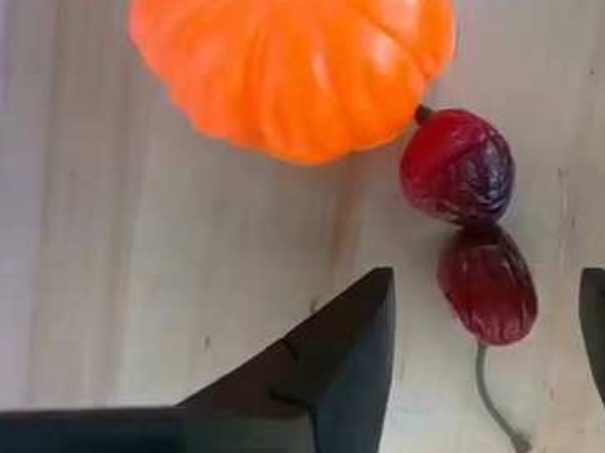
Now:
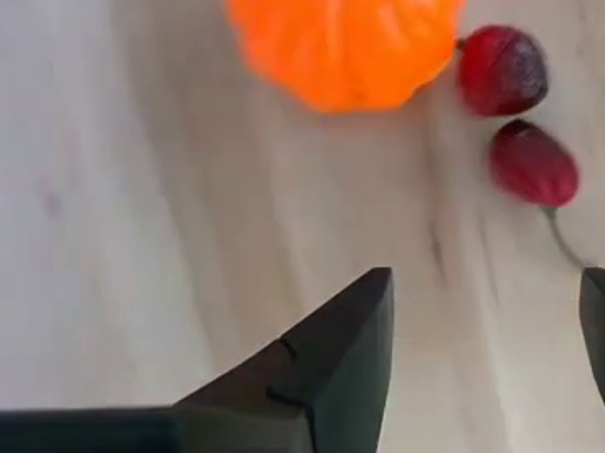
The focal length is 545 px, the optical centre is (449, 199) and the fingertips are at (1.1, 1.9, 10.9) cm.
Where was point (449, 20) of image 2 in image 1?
[412, 88]
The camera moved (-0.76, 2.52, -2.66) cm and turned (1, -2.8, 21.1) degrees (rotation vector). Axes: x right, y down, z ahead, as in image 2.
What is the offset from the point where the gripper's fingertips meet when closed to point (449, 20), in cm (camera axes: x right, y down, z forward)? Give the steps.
Match in image 1: (412, 88)
Lens distortion: small
Corrected for the turn = (412, 88) rotated by (-1, 2.8, -21.1) degrees = (403, 114)
Shift in y = 114 - 20 = 94 px
Pixels from centre = 114 - 199 = -85 px
Depth = (focal length * move down - pixels from centre * move ahead) / shift = (545 * 2.52 - (-85) * (-2.66)) / 94 = (1373.4 - 226.1) / 94 = 1147.3 / 94 = 12.2 cm
Right of the camera = (x - centre x) * depth / focal length = (449 - 449) * 12.2 / 545 = 0.0 cm
Down from the camera = (y - centre y) * depth / focal length = (20 - 199) * 12.2 / 545 = -4.0 cm
From the fingertips = (right, down, depth) - fingertips = (0.0, -4.0, 12.2) - (1.1, 1.9, 10.9) = (-1.1, -5.9, 1.3) cm
Between the fingers? no
